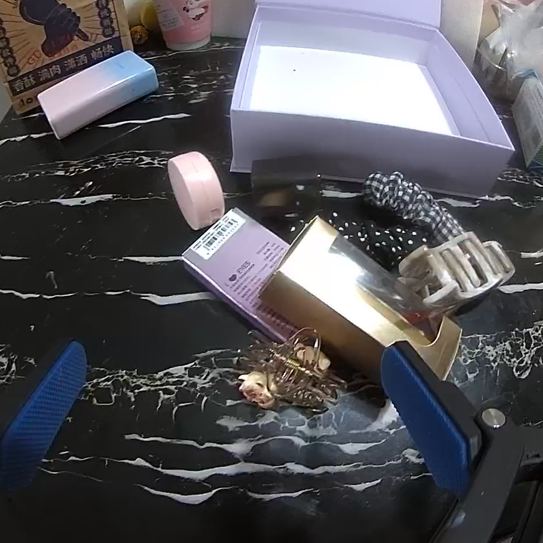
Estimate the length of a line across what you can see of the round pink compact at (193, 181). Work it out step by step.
Real size ≈ 4.9 cm
Opposite edges: (182, 154), (212, 224)
Size in the image = sqrt((212 - 182)^2 + (224 - 154)^2) = 76 px
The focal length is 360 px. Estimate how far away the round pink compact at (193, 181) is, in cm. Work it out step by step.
Distance from the camera = focal length * real size / size in the image = 360 * 4.9 / 76 = 23.2 cm
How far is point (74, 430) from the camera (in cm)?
17.6
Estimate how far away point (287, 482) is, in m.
0.157
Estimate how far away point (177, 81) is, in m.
0.364
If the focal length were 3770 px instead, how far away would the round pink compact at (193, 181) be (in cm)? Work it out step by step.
Distance from the camera = focal length * real size / size in the image = 3770 * 4.9 / 76 = 243.1 cm
